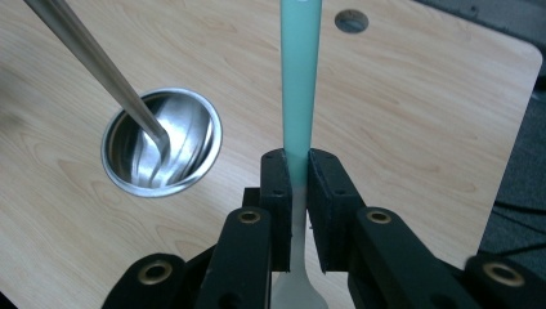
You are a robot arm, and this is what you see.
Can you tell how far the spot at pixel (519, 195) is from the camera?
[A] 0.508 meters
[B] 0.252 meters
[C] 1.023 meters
C
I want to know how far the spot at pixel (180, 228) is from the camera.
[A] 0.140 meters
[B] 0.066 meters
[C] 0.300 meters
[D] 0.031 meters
C
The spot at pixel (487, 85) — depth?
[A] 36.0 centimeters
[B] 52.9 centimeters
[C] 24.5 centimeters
A
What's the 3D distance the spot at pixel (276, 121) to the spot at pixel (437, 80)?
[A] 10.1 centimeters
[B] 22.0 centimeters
B
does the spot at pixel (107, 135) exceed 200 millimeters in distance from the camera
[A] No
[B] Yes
B
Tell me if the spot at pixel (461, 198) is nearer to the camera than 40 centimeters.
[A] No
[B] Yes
B
